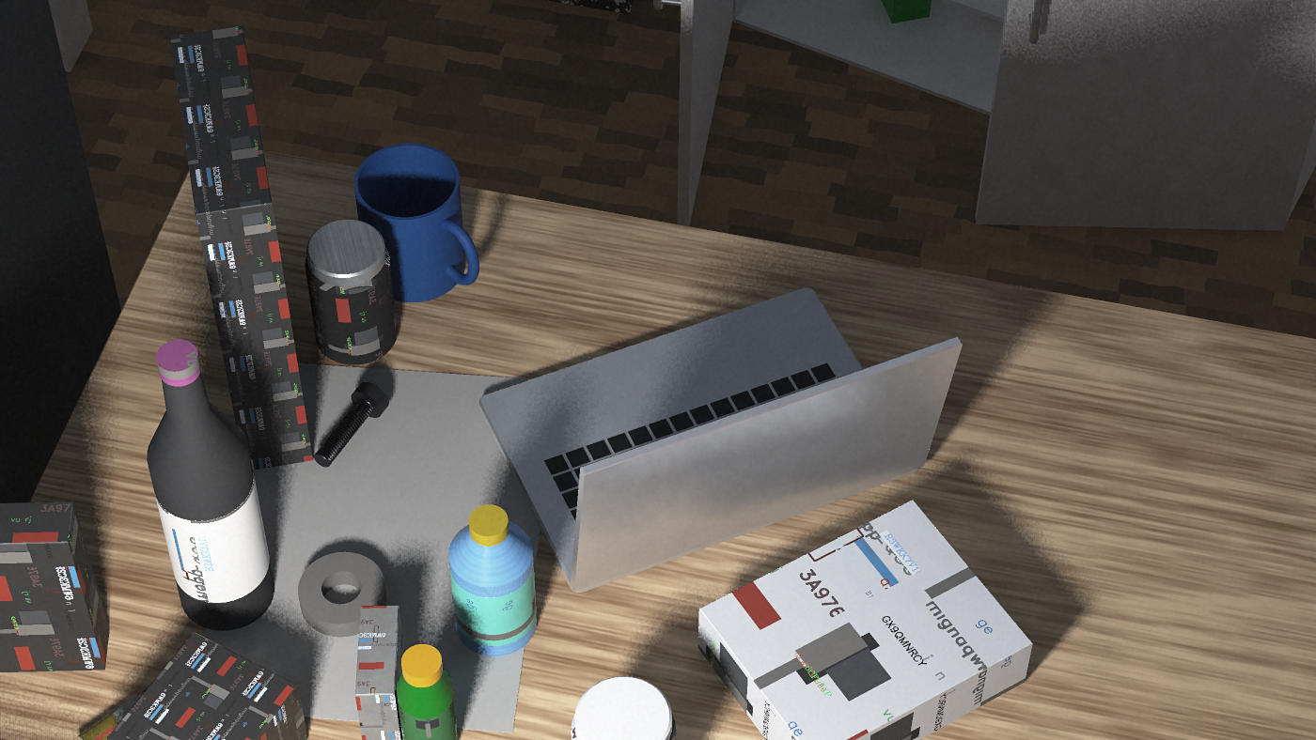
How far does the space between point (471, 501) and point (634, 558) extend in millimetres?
160

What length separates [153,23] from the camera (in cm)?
346.3

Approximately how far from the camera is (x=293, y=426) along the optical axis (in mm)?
2177

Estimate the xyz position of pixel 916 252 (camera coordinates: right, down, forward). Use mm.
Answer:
(316, -144, 3217)

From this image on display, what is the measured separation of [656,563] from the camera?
7.046 ft

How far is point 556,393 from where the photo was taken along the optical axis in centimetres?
224.9

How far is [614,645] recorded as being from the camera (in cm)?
210.4

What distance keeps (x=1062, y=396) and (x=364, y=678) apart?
66.4 centimetres

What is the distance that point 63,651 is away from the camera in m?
2.063

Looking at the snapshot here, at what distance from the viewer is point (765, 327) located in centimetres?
229.7

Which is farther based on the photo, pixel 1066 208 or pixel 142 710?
pixel 1066 208

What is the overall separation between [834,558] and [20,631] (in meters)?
0.636

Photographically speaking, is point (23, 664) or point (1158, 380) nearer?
point (23, 664)

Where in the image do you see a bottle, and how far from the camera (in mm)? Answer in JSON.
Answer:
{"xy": [493, 583], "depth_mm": 2020}

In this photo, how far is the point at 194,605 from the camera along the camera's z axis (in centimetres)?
209.1

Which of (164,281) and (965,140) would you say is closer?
(164,281)

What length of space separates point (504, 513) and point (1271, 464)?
0.668 meters

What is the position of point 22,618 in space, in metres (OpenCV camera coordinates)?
(-0.488, 0.191, 2.026)
